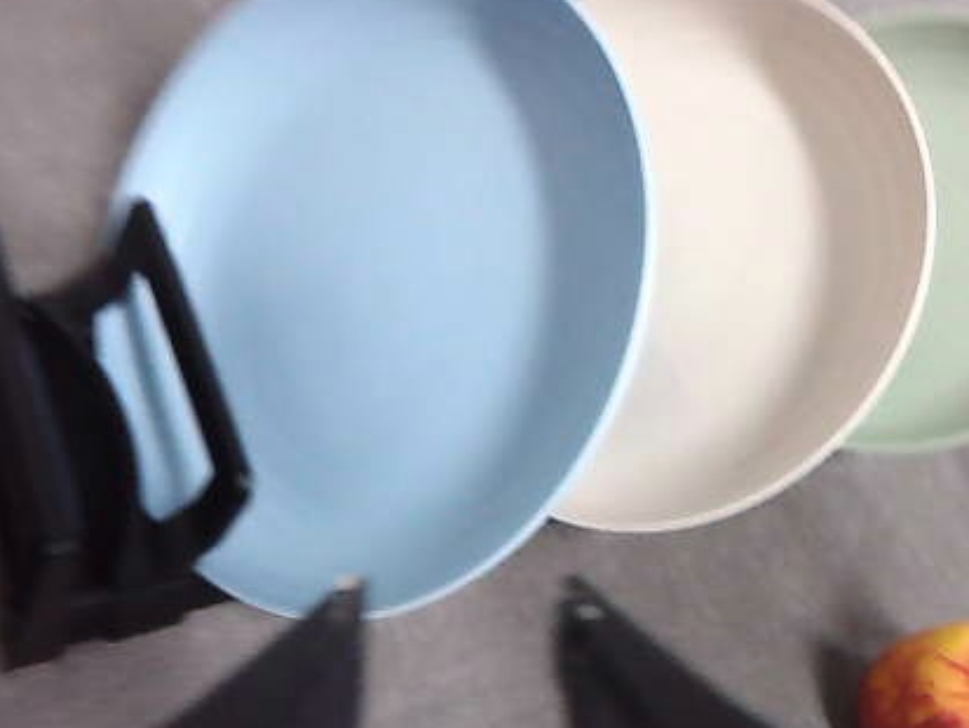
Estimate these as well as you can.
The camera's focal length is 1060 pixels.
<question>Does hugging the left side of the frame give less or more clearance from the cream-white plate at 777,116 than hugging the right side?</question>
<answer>More.</answer>
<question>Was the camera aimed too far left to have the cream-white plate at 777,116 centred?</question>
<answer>Yes.</answer>
